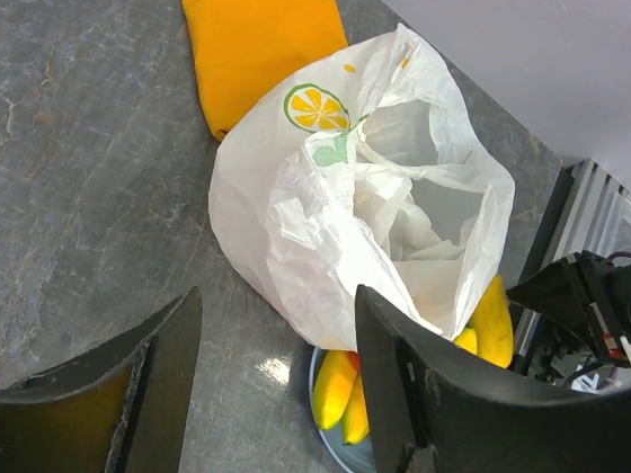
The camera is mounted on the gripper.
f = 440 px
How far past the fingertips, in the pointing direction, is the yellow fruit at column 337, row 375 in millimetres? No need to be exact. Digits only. 88
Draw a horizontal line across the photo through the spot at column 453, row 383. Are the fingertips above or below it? above
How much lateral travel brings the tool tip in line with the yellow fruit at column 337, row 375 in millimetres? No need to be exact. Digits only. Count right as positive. +54
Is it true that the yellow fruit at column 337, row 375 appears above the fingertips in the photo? no
